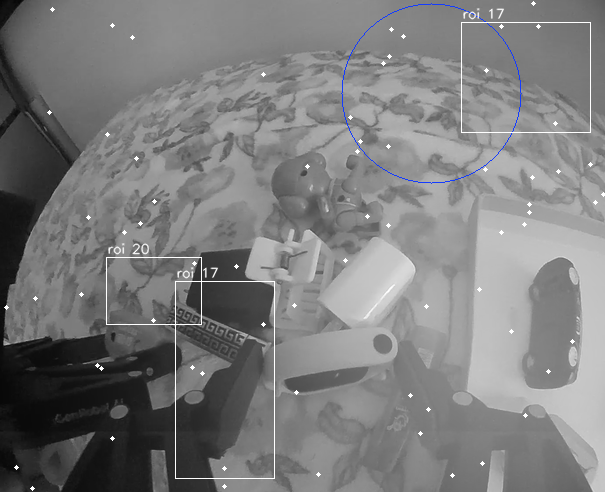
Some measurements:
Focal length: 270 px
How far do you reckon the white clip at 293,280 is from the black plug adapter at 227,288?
45 mm.

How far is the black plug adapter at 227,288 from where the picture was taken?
148 mm.

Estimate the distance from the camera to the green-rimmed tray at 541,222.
127 mm.

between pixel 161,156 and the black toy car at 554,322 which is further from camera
Pixel 161,156.

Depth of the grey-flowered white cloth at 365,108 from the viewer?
249 mm.

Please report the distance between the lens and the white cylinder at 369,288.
115 mm.

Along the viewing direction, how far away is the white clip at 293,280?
125 mm.

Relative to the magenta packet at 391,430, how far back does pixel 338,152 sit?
114 mm.

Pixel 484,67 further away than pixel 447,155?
Yes.

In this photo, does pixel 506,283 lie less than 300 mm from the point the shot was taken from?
Yes.

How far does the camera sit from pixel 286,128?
254 mm.

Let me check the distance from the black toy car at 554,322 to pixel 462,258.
72 mm.

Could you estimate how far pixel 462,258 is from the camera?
149 mm.

